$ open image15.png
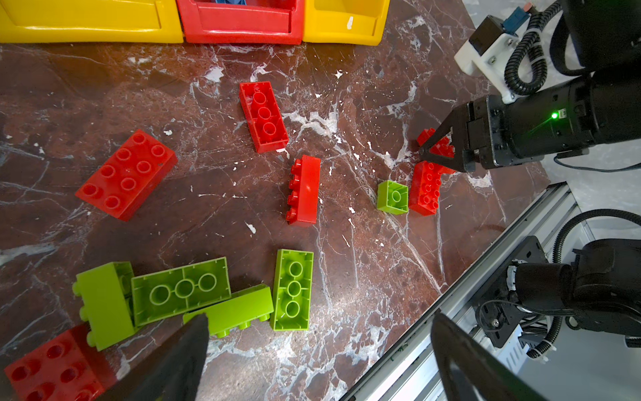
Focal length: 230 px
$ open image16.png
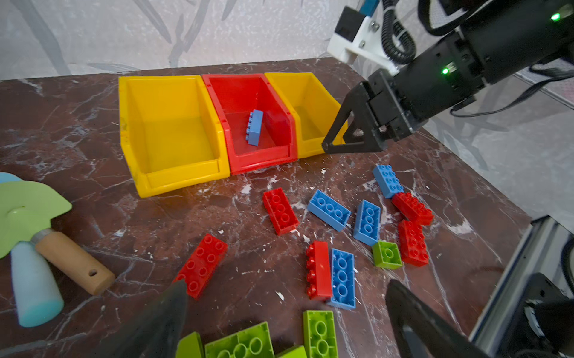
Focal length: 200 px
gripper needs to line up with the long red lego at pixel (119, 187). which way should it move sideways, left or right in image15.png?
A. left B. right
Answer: A. left
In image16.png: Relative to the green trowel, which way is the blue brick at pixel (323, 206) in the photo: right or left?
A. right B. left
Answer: A. right
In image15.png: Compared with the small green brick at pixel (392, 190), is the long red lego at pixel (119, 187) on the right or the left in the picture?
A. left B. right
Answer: A. left
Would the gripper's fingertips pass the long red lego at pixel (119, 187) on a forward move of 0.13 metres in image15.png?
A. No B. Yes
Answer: B. Yes
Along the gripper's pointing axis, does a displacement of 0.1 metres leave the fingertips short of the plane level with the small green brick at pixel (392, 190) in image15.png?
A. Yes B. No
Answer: A. Yes
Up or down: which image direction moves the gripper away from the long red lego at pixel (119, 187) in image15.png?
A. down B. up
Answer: A. down
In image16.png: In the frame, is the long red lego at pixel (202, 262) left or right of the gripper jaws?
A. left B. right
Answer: A. left
